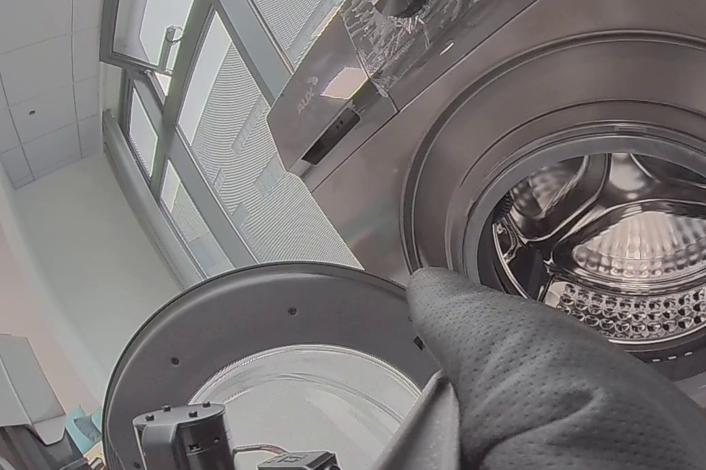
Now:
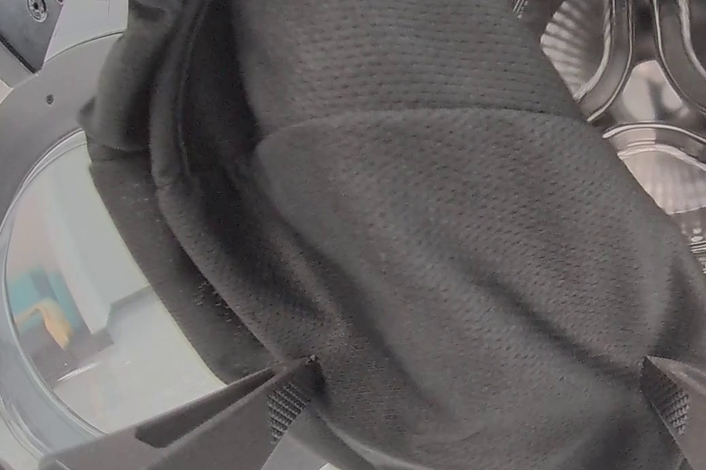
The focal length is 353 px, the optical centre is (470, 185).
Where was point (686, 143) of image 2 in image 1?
[666, 207]
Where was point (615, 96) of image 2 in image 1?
[604, 182]
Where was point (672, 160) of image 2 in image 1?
[656, 219]
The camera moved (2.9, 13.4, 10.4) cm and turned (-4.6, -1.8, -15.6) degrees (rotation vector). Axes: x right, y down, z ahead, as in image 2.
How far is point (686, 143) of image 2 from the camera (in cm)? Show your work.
Match in image 1: (666, 207)
Lens distortion: too large to triangulate
Depth by eye ≈ 43.2 cm
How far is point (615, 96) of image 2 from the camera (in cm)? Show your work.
Match in image 1: (604, 182)
Lens distortion: too large to triangulate
Depth by eye ≈ 45.8 cm
